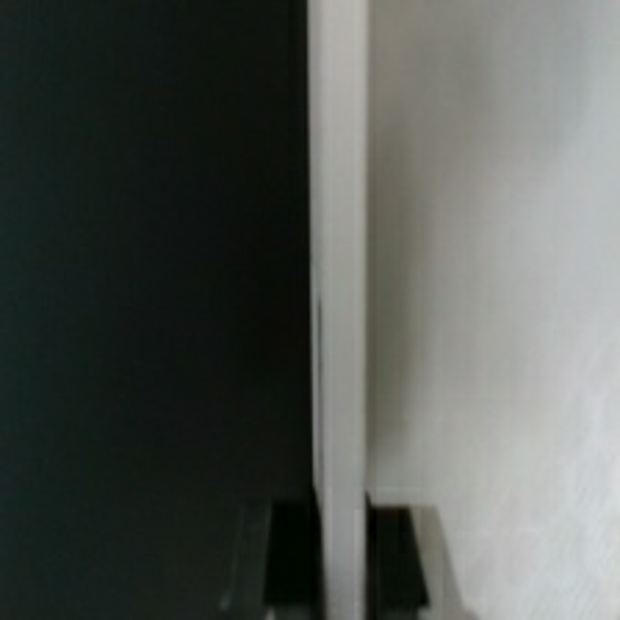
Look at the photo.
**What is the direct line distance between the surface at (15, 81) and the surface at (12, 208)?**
1.8 cm

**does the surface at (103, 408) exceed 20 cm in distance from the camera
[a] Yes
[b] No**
[b] No

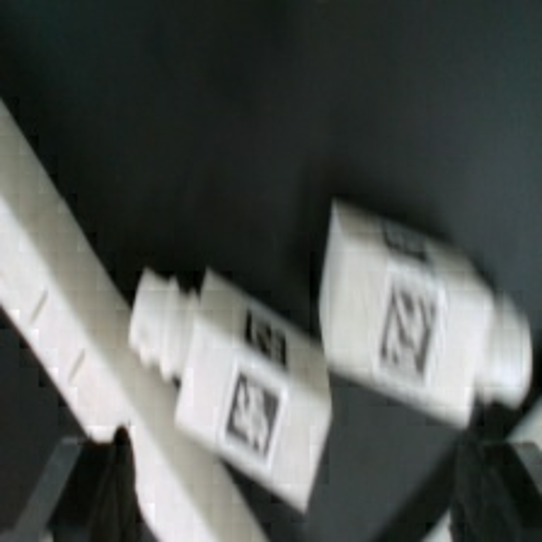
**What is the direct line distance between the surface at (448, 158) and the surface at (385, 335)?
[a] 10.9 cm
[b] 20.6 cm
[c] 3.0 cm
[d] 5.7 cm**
[d] 5.7 cm

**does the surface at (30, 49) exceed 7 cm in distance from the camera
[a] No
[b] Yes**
[b] Yes

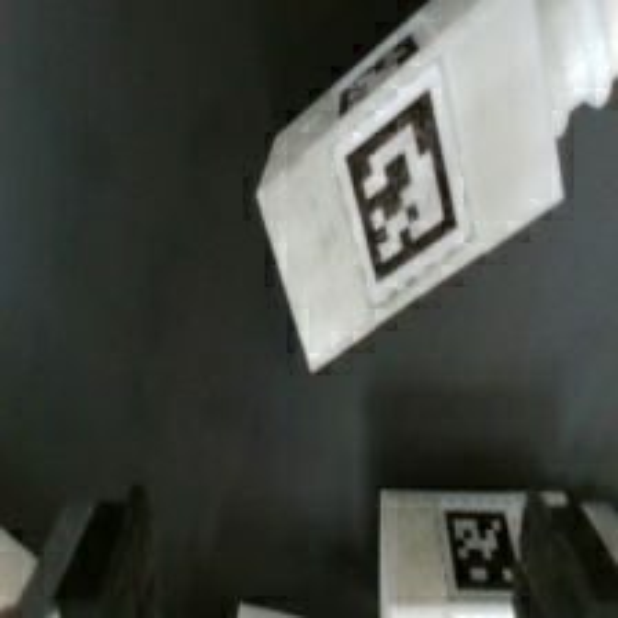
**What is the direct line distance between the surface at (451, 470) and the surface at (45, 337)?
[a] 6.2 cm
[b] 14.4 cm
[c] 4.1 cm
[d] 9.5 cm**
[b] 14.4 cm

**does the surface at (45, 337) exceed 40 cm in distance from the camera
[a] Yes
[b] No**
[b] No

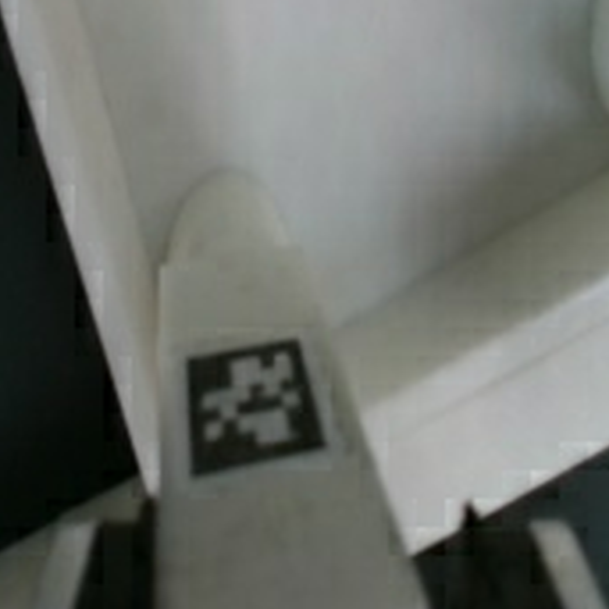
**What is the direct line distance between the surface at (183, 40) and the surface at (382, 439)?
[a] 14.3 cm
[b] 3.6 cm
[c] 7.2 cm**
[c] 7.2 cm

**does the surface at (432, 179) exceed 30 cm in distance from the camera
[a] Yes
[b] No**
[b] No

